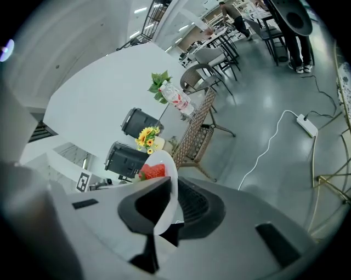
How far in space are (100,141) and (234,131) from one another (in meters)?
2.765

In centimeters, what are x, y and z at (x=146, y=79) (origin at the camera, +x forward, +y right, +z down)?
(196.5, -81.7, -167.6)

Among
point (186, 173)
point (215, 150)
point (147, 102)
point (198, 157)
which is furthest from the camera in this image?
point (147, 102)

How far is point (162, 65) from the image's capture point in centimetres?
209.5

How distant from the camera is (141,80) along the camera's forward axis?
6.269ft

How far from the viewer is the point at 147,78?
1980 millimetres

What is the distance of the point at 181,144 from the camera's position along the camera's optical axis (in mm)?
424

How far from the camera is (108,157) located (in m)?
1.277

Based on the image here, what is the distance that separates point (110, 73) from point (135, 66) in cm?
74.3

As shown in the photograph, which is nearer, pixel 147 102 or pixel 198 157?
pixel 198 157

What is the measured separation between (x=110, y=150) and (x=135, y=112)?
0.918 metres

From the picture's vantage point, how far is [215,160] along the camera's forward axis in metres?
0.864

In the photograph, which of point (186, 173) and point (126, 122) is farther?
point (126, 122)

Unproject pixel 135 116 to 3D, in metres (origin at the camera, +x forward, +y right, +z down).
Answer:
(1.463, -0.754, -0.434)

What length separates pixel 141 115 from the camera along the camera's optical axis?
1.531 metres

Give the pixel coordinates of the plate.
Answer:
(173,186)

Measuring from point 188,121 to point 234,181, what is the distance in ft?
2.290

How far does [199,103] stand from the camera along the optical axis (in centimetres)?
46.7
